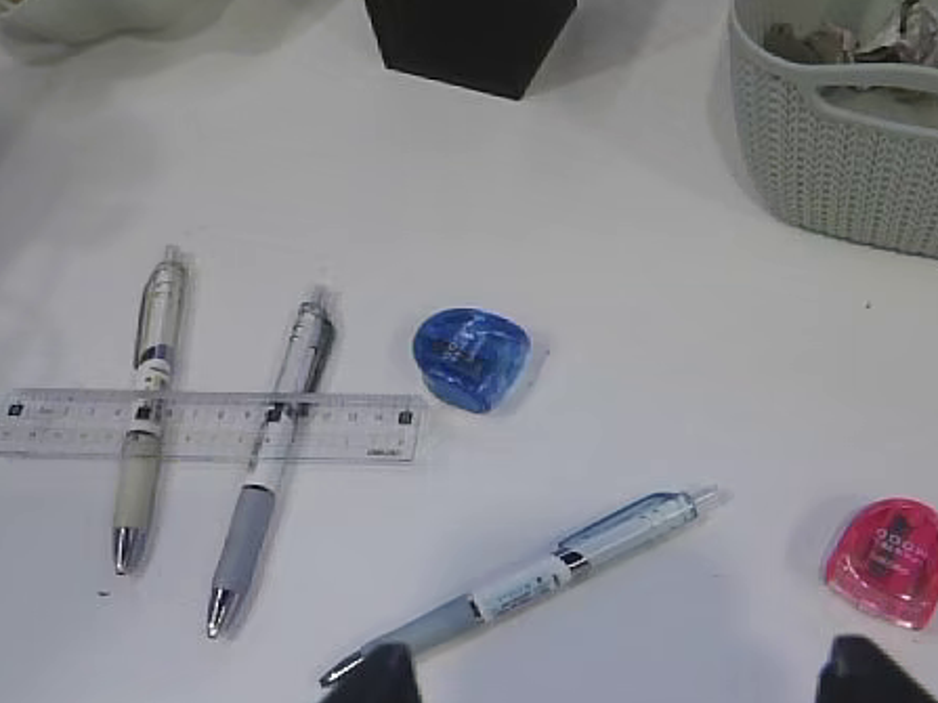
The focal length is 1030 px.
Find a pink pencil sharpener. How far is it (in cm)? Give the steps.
Location: (894, 563)
Endpoints: (867, 611), (922, 502)
Apparent size = √((922 − 867)² + (611 − 502)²) = 122 px
Actual size ≈ 4.1 cm
Depth = focal length × actual size ÷ apparent size = 1030 × 4.1 ÷ 122 = 34.6 cm
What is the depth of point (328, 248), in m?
0.440
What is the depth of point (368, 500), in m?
0.378
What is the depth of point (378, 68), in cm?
49.4
